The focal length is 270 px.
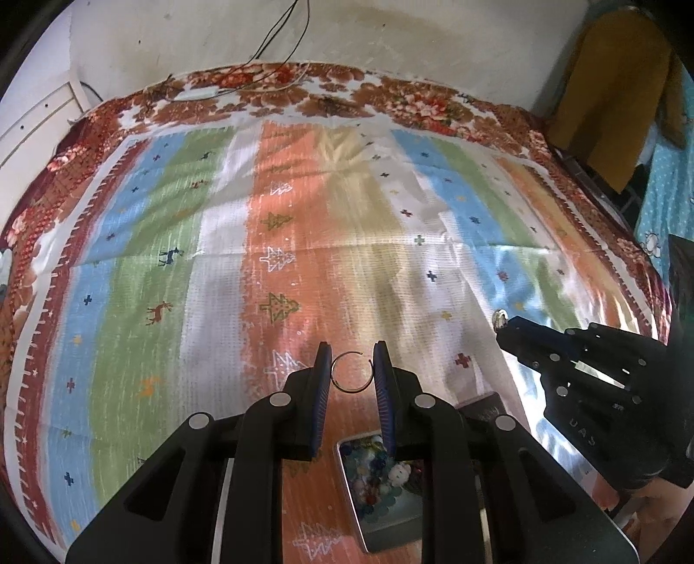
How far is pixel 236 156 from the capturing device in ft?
1.37

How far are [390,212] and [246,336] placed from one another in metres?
0.27

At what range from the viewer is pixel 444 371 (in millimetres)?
266

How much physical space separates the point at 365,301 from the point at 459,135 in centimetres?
70.8

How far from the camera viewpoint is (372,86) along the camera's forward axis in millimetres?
697

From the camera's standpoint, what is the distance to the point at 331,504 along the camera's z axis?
170 millimetres

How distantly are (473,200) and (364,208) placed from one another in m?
0.24

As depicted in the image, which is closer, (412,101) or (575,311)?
(575,311)

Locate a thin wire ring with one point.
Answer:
(351, 373)

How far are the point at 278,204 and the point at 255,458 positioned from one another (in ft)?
1.18

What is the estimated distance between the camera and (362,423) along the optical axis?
0.22 metres

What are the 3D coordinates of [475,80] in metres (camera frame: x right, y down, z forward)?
(0.523, -0.869, 0.784)

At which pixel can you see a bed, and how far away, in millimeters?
(347, 268), 319 millimeters

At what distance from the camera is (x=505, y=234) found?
0.43 meters

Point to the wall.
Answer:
(390,39)

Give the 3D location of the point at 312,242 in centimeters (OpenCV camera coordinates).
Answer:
(-5.0, -5.6, 33.3)

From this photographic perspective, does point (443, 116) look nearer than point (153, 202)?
No

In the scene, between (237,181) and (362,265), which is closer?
(362,265)

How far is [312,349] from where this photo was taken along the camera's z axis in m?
0.26

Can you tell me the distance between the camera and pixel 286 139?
474 millimetres
